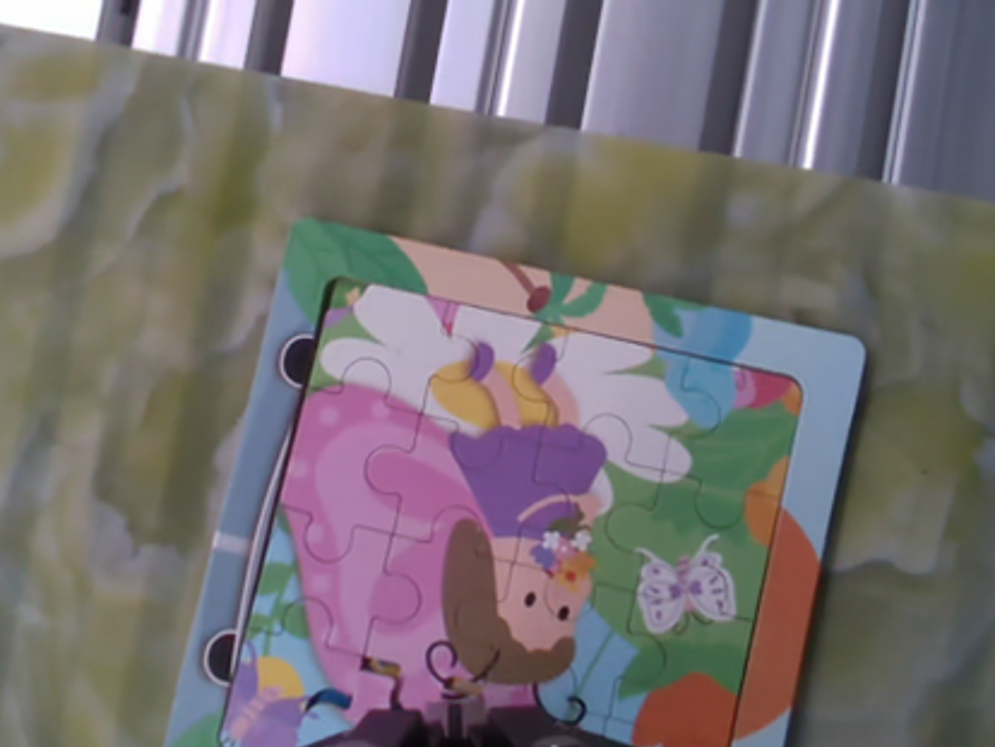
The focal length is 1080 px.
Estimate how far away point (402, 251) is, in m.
0.277
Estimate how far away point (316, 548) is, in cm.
27.3
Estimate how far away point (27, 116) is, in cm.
28.7
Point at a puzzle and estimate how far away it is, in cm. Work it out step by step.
Position in the image: (556, 457)
Endpoints: (262, 499), (807, 617)
Size in the image = √((807 − 262)² + (617 − 499)²) = 558 px
Actual size ≈ 13.9 cm
Depth = focal length × actual size ÷ size in the image = 1080 × 13.9 ÷ 558 = 26.9 cm
